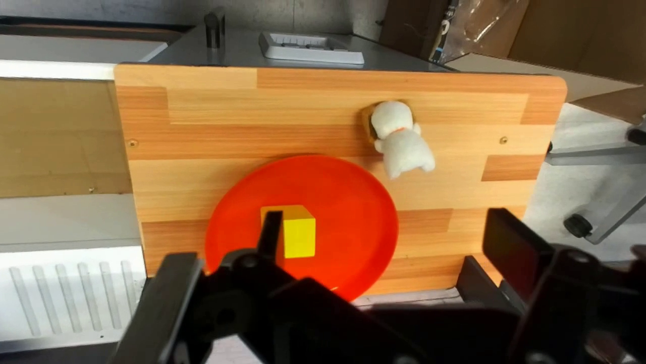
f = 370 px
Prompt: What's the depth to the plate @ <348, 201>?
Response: Maybe 366 millimeters.

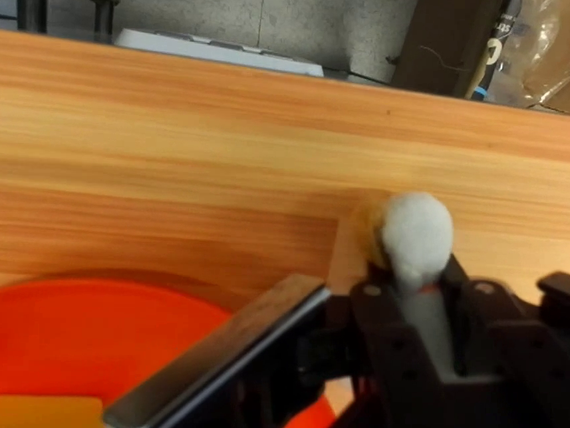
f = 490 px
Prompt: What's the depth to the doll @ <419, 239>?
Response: Maybe 143 millimeters.

